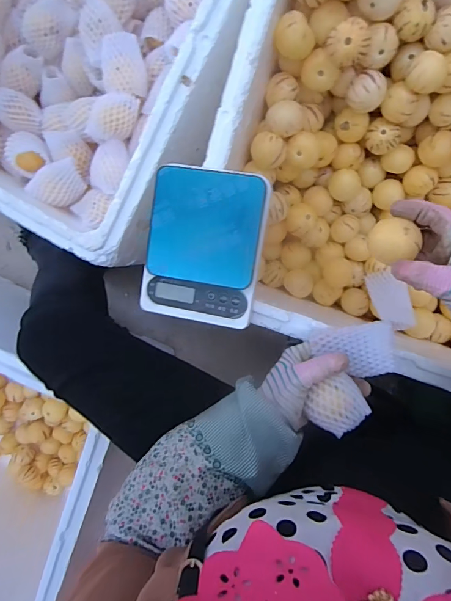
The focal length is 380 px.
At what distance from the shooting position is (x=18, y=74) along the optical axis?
578mm

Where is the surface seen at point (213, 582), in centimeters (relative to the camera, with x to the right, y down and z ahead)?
(-0.7, 16.8, 22.8)

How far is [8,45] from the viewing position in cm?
56.7

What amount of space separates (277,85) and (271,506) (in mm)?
475

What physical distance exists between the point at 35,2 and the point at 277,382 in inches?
25.02

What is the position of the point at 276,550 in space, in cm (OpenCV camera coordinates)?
(3.2, 15.5, 23.8)

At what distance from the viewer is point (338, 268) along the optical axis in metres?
0.600

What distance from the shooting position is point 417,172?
0.545 m

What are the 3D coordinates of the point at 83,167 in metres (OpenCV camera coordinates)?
(-0.211, -0.197, 0.569)

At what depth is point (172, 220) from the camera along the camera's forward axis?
42.8 cm

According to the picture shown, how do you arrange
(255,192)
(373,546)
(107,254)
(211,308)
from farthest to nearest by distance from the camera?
(107,254) > (211,308) > (255,192) > (373,546)

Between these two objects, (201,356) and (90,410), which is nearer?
(90,410)

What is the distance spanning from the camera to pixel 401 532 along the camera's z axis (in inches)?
10.07

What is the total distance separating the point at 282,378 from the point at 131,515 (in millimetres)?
204

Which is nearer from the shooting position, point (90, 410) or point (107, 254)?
point (90, 410)

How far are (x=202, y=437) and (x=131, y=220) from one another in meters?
0.277

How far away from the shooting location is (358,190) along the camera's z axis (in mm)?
557

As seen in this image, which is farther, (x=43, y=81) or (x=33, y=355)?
(x=43, y=81)

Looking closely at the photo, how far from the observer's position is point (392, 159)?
0.554 metres

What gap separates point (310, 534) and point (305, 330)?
23.9cm

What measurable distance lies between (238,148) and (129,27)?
0.879 feet

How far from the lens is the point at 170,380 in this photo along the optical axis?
474 millimetres

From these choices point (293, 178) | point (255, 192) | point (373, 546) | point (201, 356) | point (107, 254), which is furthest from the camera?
point (201, 356)
